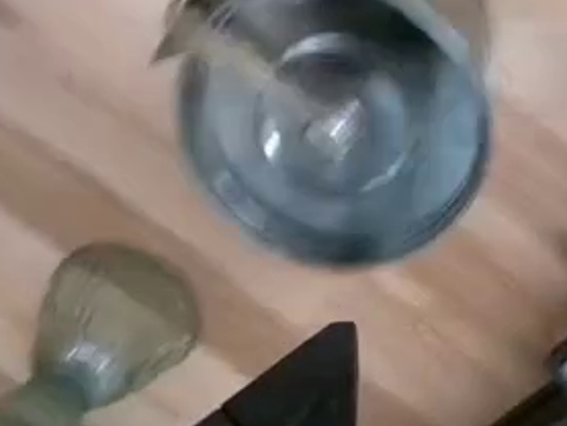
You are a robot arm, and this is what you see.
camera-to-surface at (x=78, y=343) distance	29.5 centimetres.
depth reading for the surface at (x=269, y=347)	30.5 centimetres.
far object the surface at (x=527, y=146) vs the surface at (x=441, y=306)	The surface at (x=441, y=306).
